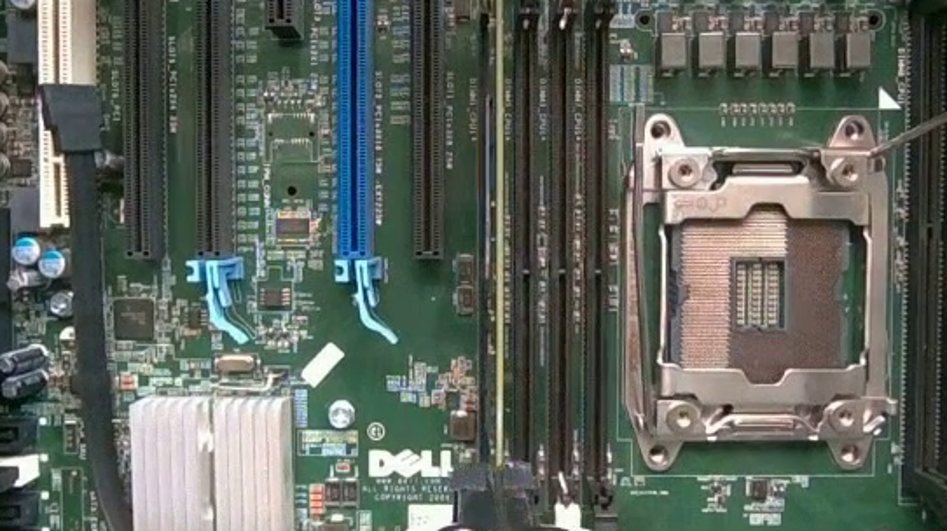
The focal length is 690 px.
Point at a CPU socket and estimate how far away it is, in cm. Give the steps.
Location: (753, 247)
Edge pixels: (759, 149), (759, 441)
Size in pixels = 441 - 149 = 292 px
Real size ~ 8.4 cm
Depth = focal length * real size / size in pixels = 690 * 8.4 / 292 = 19.8 cm
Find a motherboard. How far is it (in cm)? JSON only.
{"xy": [540, 166], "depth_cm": 19.9}
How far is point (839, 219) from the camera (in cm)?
19.5
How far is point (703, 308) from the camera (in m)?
0.20
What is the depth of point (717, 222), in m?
0.20
